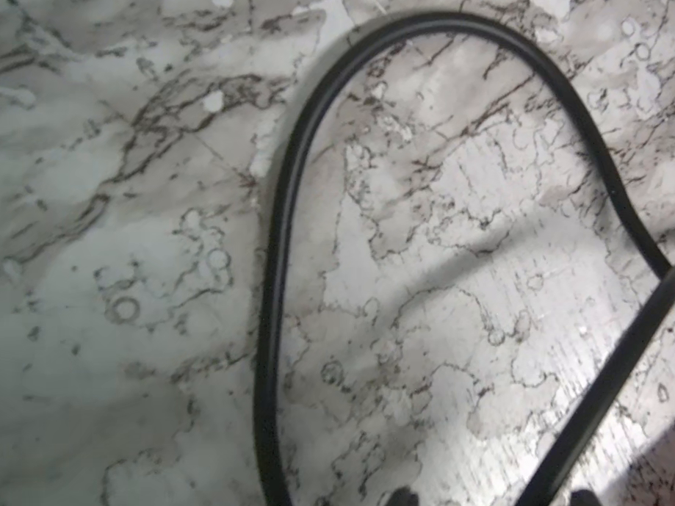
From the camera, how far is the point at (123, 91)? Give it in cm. 12.5 cm
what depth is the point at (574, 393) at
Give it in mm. 125 mm
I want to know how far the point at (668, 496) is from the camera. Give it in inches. 4.9 in
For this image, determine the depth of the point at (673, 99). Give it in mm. 127 mm
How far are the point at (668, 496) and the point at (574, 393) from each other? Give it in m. 0.043 m
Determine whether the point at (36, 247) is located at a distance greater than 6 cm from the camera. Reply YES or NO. YES
